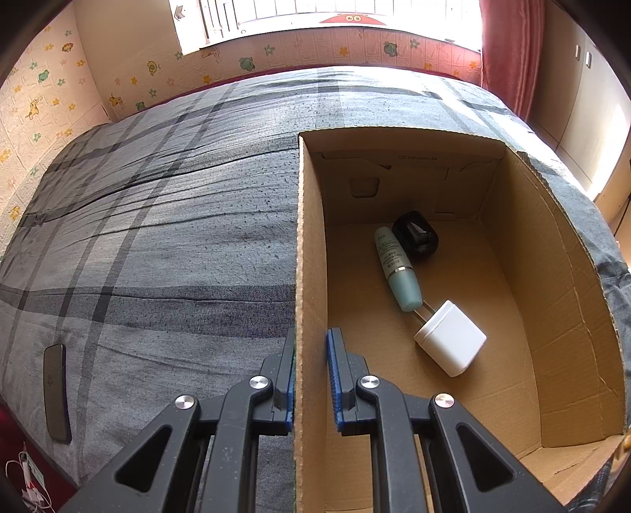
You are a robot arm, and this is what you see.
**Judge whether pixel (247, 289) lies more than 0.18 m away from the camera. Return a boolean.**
True

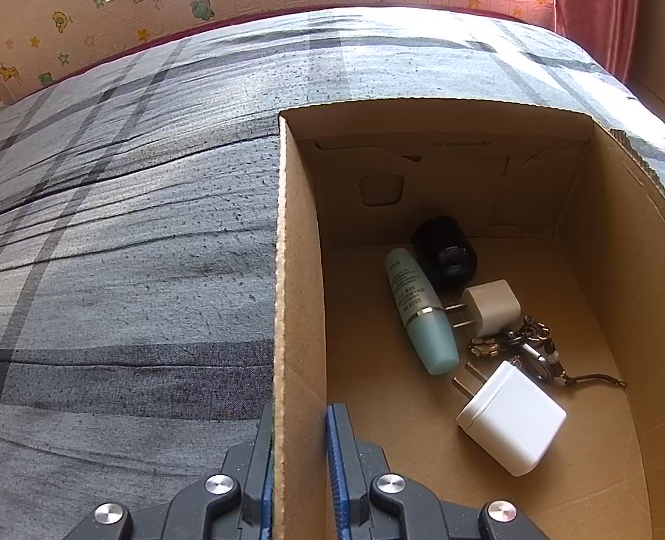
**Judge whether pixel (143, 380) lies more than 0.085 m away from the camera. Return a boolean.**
True

